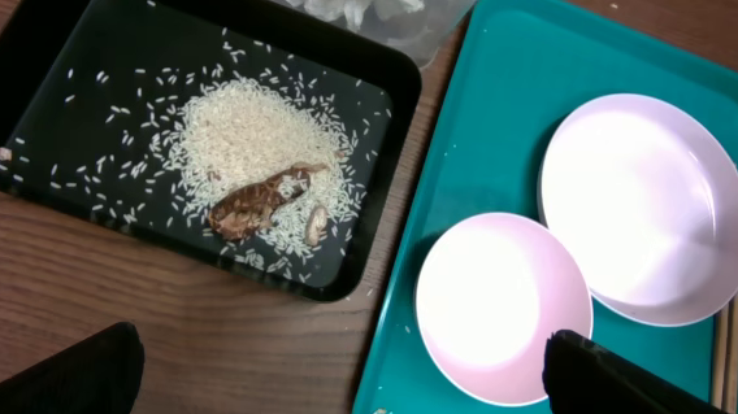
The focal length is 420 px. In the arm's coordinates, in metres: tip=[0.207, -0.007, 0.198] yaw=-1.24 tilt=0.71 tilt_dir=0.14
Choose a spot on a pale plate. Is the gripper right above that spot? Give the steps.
Pale plate: pixel (646, 210)
Going straight down, the gripper lands at: (295, 315)
Gap right in the picture ≈ 0.284 m
Gap up in the picture ≈ 0.083 m
Picture right, in the arm's axes = (cos(yaw), sin(yaw)) = (cos(-1.24), sin(-1.24)) = (0.325, -0.946)
Picture up, in the arm's axes = (-sin(yaw), cos(yaw)) = (0.946, 0.325)
Move = gap right × picture right + gap up × picture up = 0.284 × (0.325, -0.946) + 0.083 × (0.946, 0.325) = (0.171, -0.242) m
New position = tip + move = (0.207, -0.007) + (0.171, -0.242) = (0.378, -0.249) m
Length of the move = √(0.171² + (-0.242)²) = 0.296 m
Lined up (within 0.02 m)? 0.296 ≥ 0.02, so no
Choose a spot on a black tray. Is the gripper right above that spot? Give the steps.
Black tray: pixel (112, 17)
Going straight down, the gripper lands at: (295, 315)
Gap right in the picture ≈ -0.146 m
Gap up in the picture ≈ 0.216 m
Picture right, in the arm's axes = (cos(yaw), sin(yaw)) = (cos(-1.24), sin(-1.24)) = (0.325, -0.946)
Picture up, in the arm's axes = (-sin(yaw), cos(yaw)) = (0.946, 0.325)
Move = gap right × picture right + gap up × picture up = -0.146 × (0.325, -0.946) + 0.216 × (0.946, 0.325) = (0.157, 0.208) m
New position = tip + move = (0.207, -0.007) + (0.157, 0.208) = (0.364, 0.201) m
Length of the move = √(0.157² + 0.208²) = 0.261 m
Lined up (within 0.02 m)? 0.261 ≥ 0.02, so no
